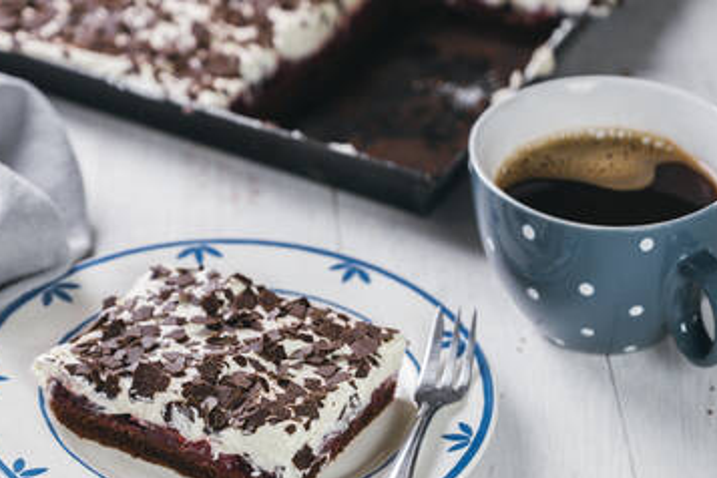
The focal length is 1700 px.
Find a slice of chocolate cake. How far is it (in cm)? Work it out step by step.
Pixel: (223, 380)
Endpoints: (35, 368), (392, 392)
Size in the image = √((392 - 35)² + (392 - 368)²) = 358 px
Real size ≈ 13.0 cm
Distance from the camera = focal length · real size / size in the image = 1700 · 13.0 / 358 = 61.7 cm
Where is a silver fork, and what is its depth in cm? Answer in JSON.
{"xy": [402, 466], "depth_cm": 59.7}
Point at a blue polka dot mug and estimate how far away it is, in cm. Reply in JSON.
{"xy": [617, 258], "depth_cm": 63.5}
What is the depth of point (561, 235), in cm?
63.6
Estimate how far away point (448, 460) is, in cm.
60.7
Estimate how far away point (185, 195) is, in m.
0.782
